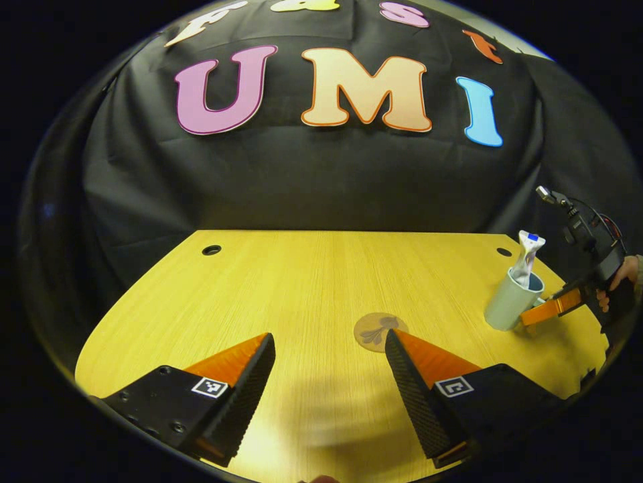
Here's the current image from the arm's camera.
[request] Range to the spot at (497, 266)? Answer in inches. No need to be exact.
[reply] Close to 17 in.
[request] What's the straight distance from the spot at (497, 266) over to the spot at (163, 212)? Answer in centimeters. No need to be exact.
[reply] I'd say 98 cm.
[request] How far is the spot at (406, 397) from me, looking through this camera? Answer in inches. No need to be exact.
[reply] Close to 3 in.
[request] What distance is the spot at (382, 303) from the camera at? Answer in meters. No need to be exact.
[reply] About 0.35 m.
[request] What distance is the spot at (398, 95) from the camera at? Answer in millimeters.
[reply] It's about 411 mm away.
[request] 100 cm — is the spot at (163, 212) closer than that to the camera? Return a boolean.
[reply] true
